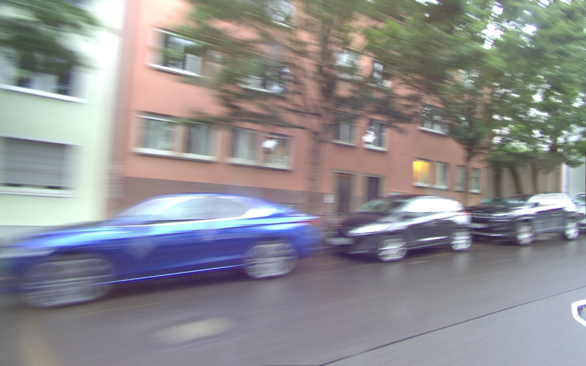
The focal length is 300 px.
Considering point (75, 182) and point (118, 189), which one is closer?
point (75, 182)

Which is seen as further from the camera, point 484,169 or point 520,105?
point 484,169

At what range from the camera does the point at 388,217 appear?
6622 mm

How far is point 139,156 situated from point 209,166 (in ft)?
7.56

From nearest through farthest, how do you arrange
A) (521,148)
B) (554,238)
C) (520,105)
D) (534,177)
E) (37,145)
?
(37,145)
(554,238)
(520,105)
(521,148)
(534,177)

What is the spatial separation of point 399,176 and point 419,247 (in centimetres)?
796

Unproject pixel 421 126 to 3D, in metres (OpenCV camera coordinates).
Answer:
(6.80, -3.06, 16.24)

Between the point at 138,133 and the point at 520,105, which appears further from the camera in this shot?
the point at 520,105

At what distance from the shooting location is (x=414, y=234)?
22.9ft

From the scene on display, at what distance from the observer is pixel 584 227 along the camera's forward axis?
12.7 m

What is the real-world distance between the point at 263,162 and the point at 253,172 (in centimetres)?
62

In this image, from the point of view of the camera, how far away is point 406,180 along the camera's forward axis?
50.9ft

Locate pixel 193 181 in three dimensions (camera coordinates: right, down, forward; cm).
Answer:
(-368, -11, 1089)

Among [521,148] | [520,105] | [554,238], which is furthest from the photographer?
[521,148]

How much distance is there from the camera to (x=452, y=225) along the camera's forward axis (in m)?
7.81

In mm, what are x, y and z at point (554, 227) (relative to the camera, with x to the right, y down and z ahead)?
(8362, 1323, 9698)

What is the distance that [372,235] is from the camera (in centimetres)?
641

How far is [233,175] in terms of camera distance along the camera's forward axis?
1156cm

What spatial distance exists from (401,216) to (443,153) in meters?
11.8

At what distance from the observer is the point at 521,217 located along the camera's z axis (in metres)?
9.10

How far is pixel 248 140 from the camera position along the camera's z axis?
12442 mm

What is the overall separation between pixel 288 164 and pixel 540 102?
34.8 ft

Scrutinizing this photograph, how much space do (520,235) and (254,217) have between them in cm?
821
